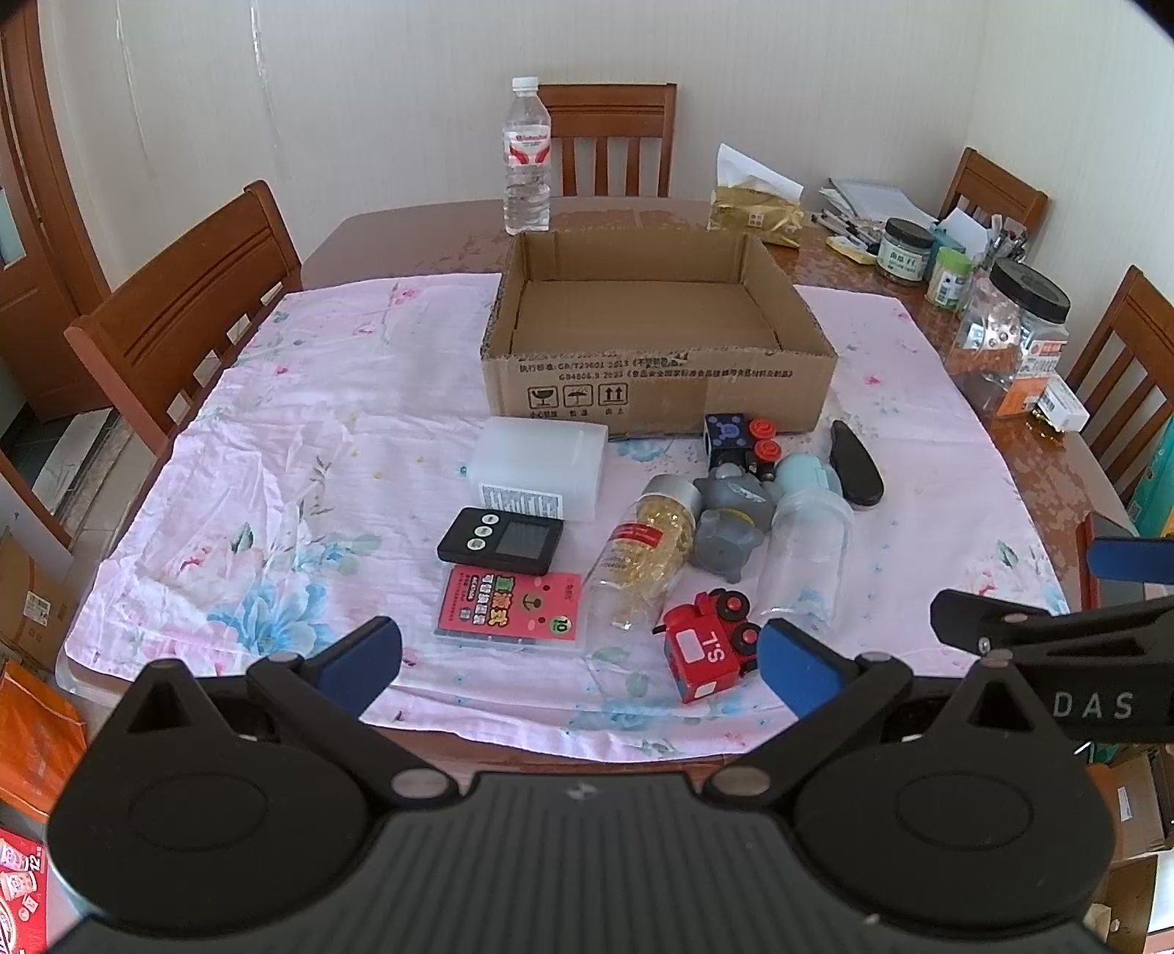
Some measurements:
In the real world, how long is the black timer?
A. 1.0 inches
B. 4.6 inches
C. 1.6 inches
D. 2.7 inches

D

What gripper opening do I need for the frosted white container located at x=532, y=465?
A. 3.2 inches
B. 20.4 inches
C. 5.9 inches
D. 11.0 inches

A

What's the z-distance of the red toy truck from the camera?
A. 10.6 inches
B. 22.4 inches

A

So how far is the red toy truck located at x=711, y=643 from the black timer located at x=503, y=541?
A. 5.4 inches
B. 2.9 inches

A

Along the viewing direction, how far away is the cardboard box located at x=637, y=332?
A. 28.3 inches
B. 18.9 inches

B

